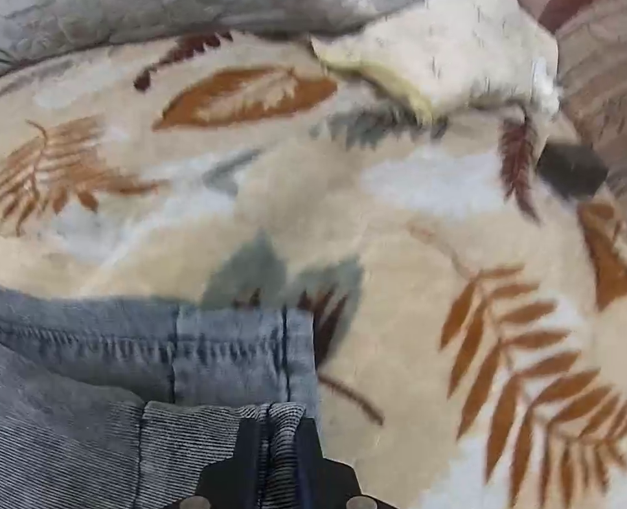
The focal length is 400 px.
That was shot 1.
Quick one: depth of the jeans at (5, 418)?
0.112m
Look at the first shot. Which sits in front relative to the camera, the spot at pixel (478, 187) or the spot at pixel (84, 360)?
the spot at pixel (84, 360)
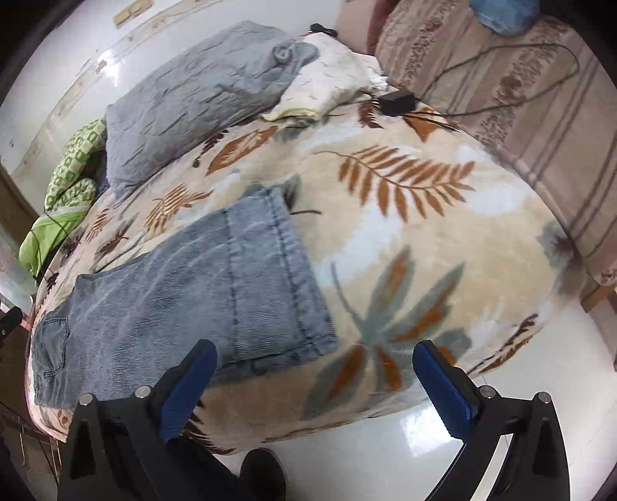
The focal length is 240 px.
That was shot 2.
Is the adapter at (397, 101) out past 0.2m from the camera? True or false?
true
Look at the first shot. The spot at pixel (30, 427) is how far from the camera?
0.113m
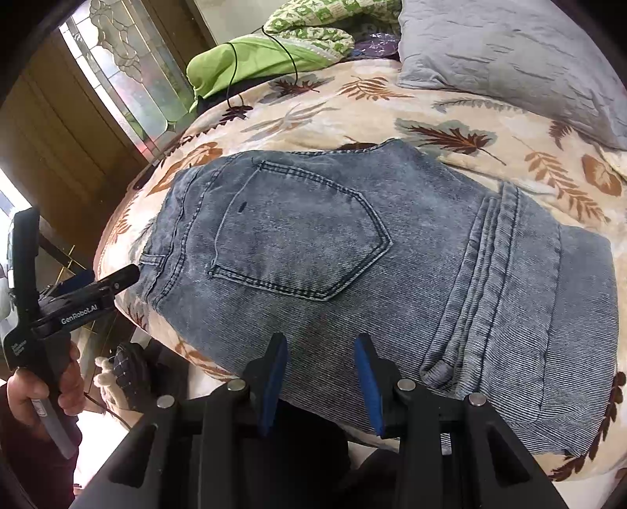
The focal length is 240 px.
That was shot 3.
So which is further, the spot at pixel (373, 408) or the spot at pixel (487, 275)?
the spot at pixel (487, 275)
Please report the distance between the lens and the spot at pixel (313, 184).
0.192m
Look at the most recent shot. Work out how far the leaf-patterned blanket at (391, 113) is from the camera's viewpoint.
0.292m
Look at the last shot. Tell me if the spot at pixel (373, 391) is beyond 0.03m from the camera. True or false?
true
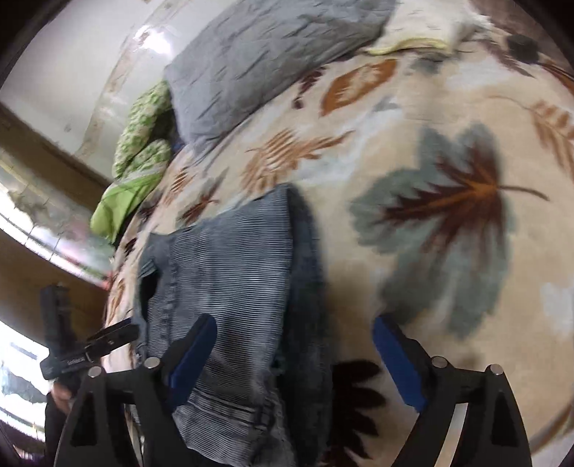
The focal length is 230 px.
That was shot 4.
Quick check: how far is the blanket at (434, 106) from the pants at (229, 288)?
0.232m
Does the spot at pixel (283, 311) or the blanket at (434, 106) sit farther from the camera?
the blanket at (434, 106)
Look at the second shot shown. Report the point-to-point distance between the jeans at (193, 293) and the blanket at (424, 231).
0.214m
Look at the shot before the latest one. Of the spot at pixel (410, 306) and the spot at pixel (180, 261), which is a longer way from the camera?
the spot at pixel (180, 261)
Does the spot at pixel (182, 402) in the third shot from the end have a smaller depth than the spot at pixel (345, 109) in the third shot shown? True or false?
true
